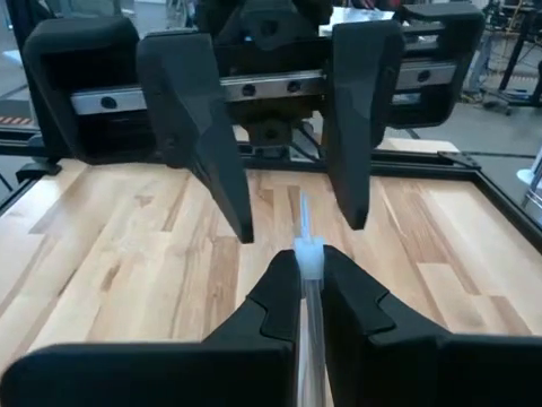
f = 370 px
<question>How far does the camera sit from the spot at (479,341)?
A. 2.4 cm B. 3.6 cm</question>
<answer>B</answer>
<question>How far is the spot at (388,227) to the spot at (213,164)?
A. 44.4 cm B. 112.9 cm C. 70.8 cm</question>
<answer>A</answer>
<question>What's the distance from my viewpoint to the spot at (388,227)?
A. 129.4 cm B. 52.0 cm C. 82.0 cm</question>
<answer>B</answer>
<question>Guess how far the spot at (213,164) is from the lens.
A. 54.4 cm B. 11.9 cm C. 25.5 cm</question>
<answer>B</answer>
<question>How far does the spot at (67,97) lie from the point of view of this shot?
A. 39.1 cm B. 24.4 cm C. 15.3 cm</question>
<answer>C</answer>
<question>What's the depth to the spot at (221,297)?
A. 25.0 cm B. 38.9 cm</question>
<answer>B</answer>
